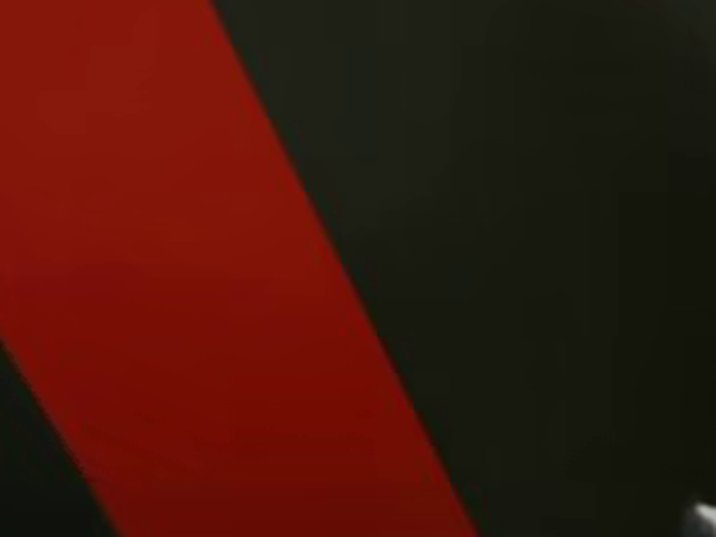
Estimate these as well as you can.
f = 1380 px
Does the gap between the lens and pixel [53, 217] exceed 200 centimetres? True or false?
False.
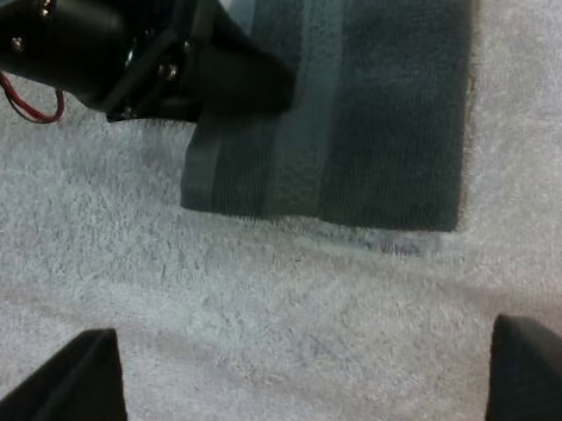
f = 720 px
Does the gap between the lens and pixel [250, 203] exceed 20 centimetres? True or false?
True.
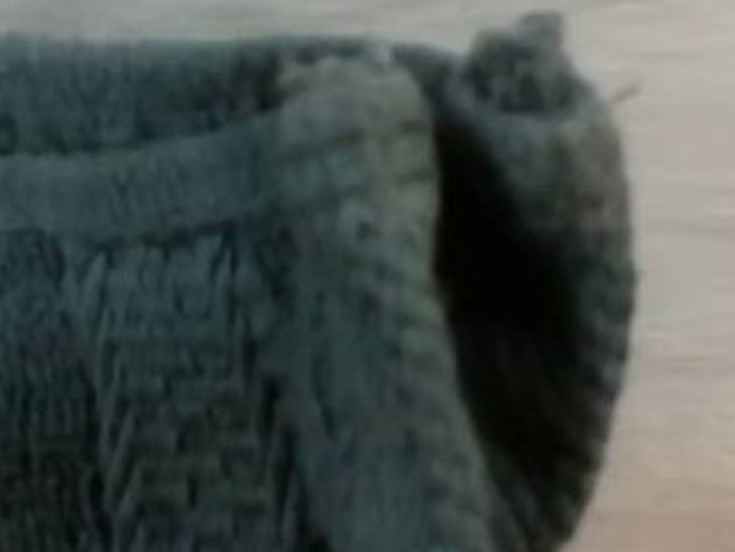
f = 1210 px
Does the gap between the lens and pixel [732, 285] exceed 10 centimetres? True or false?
True.
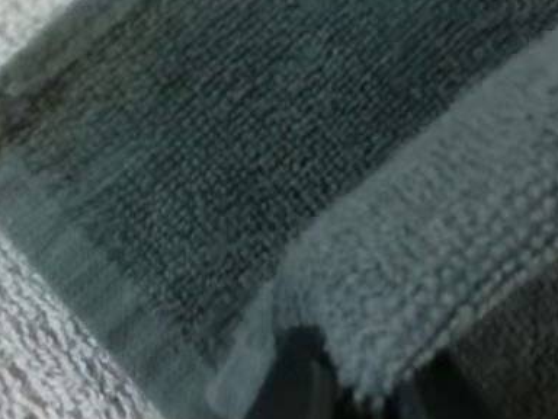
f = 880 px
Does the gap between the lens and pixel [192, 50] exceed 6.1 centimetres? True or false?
True.
